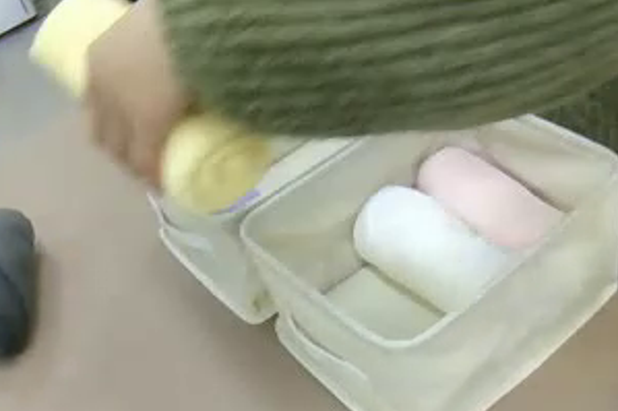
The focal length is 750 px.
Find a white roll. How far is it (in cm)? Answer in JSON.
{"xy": [404, 234], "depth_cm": 68.3}
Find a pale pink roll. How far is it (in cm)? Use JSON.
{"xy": [455, 176], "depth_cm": 71.2}
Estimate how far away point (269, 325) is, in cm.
75.1
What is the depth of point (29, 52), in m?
3.736
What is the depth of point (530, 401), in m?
0.610
